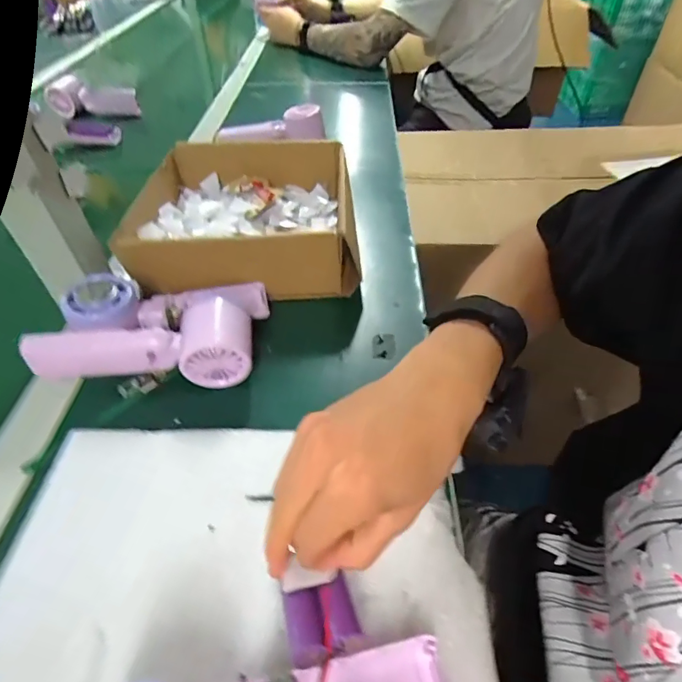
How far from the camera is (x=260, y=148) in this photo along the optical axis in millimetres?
518

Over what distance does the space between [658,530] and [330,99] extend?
38.73 inches

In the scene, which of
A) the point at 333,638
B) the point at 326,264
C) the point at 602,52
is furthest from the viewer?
the point at 602,52

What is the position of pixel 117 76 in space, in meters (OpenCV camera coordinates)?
(-0.922, -1.088, 1.806)

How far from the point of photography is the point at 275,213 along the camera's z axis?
0.485 meters

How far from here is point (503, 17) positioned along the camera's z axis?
3.360ft

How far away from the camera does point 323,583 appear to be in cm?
23.0

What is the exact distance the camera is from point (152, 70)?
1816 mm

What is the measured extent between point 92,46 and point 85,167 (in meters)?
0.608

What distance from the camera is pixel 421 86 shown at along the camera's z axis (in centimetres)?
112.5

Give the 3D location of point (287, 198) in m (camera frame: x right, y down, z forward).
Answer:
(-0.064, -0.170, 0.520)

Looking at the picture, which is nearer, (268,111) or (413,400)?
(413,400)

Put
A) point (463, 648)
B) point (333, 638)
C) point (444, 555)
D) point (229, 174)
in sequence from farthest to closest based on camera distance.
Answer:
1. point (229, 174)
2. point (444, 555)
3. point (463, 648)
4. point (333, 638)

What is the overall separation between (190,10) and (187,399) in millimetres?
2002

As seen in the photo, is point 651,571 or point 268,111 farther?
point 268,111

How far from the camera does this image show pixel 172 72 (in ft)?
6.111

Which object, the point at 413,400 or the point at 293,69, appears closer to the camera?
the point at 413,400

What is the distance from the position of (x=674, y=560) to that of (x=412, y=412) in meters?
0.138

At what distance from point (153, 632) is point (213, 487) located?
83 mm

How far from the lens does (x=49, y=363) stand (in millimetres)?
336

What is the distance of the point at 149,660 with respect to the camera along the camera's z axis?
0.753 ft

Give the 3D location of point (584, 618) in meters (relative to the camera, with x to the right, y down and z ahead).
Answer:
(0.160, 0.183, 0.288)

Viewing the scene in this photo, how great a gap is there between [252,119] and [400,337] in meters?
0.696
